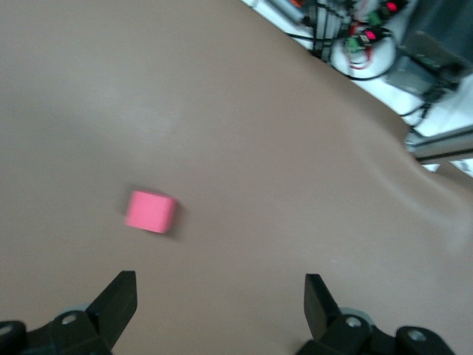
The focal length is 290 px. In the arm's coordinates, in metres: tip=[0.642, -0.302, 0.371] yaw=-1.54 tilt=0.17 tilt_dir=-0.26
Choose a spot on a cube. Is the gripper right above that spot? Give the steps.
Cube: at (151, 211)
Spot straight below the gripper: (224, 229)
Error right in the picture ≈ -0.120 m
Error up in the picture ≈ 0.036 m
Picture right, in the arm's axes = (cos(yaw), sin(yaw)) = (cos(-1.54), sin(-1.54)) = (0.031, -1.000)
Picture up, in the arm's axes = (-sin(yaw), cos(yaw)) = (1.000, 0.031)
Move = error right × picture right + error up × picture up = -0.120 × (0.031, -1.000) + 0.036 × (1.000, 0.031) = (0.032, 0.121) m
Goal = tip + move = (0.642, -0.302) + (0.032, 0.121) = (0.674, -0.181) m
Length of the move = √(0.032² + 0.121²) = 0.125 m
Lined up (within 0.02 m)? 0.125 ≥ 0.02, so no
